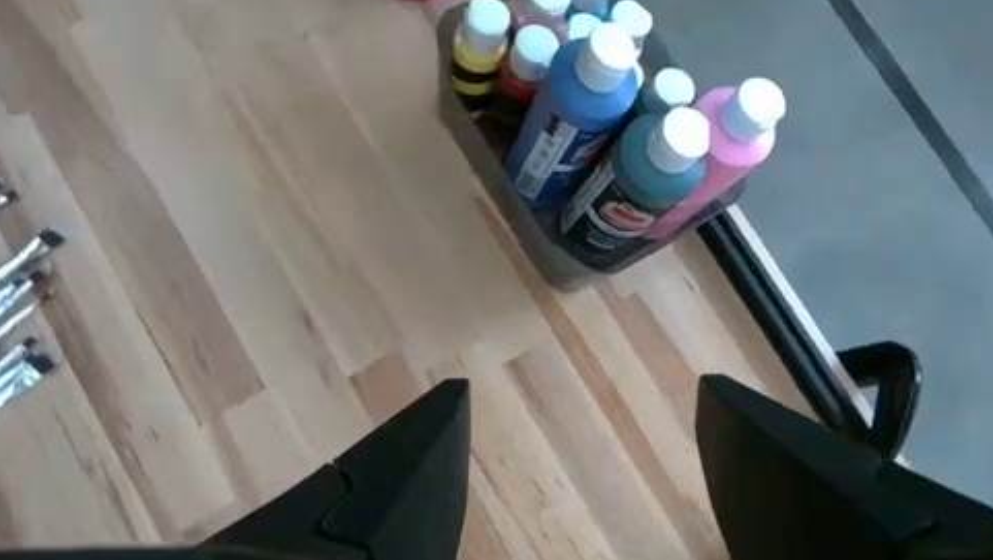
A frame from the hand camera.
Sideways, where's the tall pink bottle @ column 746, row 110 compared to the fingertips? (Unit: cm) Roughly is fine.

Right: 10 centimeters.

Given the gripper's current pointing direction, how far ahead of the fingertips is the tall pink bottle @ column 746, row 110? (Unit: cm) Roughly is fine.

~26 centimeters.

